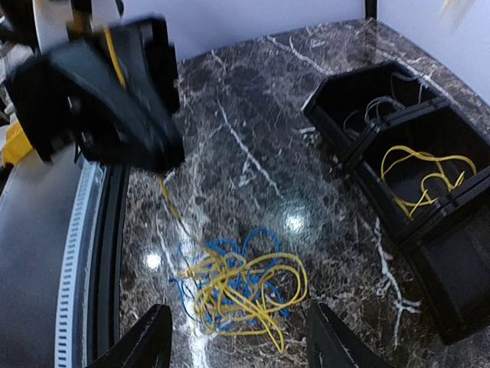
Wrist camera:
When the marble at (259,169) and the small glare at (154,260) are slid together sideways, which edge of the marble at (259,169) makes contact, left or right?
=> left
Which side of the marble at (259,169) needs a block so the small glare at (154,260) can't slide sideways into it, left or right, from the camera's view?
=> left
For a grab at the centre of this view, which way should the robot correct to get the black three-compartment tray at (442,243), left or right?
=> right
